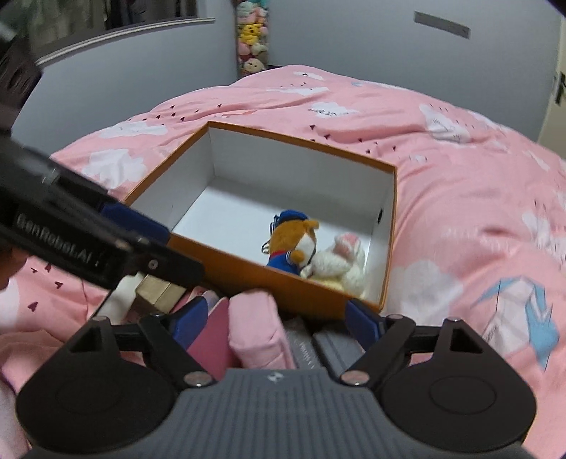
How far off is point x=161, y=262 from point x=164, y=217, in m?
Approximately 0.263 m.
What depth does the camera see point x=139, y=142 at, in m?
Approximately 0.515 m.
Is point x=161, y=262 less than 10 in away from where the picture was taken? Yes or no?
Yes.
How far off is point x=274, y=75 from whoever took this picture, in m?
Approximately 1.075 m.
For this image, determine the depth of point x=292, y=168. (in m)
Approximately 0.414 m.
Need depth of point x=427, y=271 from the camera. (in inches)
Approximately 10.6 in.
